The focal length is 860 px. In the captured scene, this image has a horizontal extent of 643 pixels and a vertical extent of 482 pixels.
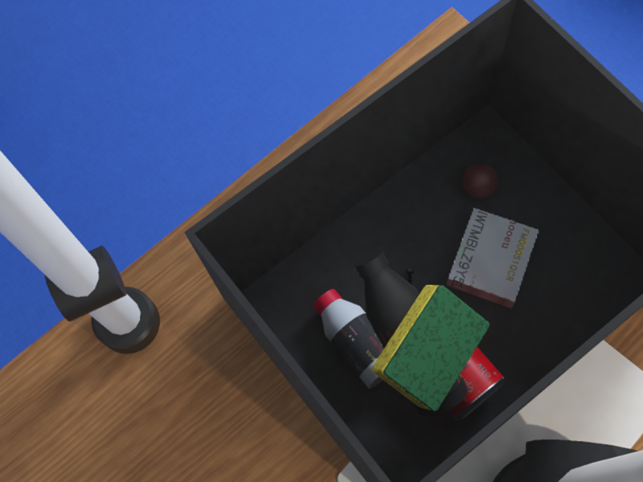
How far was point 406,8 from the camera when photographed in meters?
2.153

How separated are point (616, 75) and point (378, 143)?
137.2cm

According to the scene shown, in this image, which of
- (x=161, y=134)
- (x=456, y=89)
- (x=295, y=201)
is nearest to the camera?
(x=295, y=201)

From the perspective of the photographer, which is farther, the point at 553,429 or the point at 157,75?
the point at 157,75

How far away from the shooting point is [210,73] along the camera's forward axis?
6.953 ft

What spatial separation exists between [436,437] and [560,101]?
375 millimetres

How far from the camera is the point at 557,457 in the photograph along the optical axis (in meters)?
0.717

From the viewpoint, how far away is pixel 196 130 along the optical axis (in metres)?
2.068

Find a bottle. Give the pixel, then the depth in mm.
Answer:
(350,334), 895 mm

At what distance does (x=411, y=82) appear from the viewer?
2.693ft

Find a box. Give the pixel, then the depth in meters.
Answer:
[493,258], 0.937 meters

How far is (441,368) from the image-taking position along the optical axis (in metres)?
0.761

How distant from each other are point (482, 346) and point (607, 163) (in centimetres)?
23.4

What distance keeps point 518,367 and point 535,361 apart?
2.1 centimetres

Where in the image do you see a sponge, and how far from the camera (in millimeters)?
(431,347), 759 millimeters

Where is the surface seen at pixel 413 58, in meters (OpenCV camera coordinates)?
(0.114, -0.227, 1.064)

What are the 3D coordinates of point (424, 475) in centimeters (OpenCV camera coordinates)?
(10.8, 24.4, 89.0)

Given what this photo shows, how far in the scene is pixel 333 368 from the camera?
933 millimetres

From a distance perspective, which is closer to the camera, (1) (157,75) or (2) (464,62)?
(2) (464,62)

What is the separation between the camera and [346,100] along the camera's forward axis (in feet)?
3.442
